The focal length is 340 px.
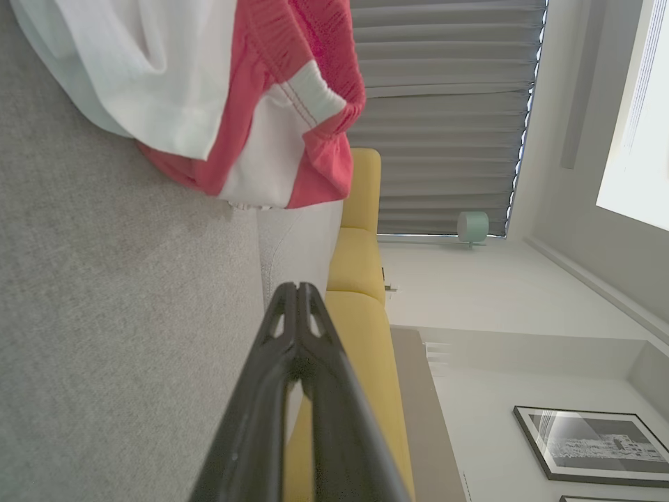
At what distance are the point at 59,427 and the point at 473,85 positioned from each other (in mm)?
3871

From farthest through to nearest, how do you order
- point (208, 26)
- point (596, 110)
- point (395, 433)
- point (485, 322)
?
1. point (596, 110)
2. point (485, 322)
3. point (395, 433)
4. point (208, 26)

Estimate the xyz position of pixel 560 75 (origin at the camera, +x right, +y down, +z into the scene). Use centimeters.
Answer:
(203.3, -158.2, 330.6)

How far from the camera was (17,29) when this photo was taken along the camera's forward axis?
0.099 metres

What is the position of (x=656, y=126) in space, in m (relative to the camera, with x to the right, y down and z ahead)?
(2.113, -0.817, 2.412)

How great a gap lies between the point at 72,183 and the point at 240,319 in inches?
8.54

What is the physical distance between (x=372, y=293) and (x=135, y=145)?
1751mm

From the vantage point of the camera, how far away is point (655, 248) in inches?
90.75

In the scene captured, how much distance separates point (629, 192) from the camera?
259.1 centimetres

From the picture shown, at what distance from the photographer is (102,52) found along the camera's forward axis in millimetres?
97

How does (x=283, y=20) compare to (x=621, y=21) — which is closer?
(x=283, y=20)

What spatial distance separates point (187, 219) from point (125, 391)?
0.352 feet

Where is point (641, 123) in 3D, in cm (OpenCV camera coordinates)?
(211.1, -88.1, 253.3)

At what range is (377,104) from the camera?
11.280 feet

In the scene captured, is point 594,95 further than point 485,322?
Yes

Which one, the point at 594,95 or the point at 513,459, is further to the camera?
the point at 594,95

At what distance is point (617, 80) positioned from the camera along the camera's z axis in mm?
2724

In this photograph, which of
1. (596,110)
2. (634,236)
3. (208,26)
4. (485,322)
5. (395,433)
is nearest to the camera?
(208,26)

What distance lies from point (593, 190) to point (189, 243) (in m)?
3.487

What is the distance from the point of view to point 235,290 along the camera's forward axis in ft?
1.003

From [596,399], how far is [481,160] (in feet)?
7.839

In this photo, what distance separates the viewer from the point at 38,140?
4.26 inches

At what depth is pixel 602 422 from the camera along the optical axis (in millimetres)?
1743
